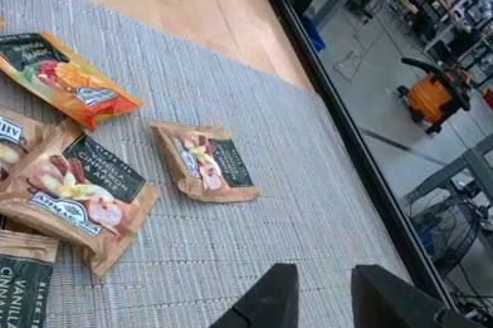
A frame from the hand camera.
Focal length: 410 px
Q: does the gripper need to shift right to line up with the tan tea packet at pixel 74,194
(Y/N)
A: N
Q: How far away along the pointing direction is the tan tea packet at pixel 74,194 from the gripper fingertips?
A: ~3.8 in
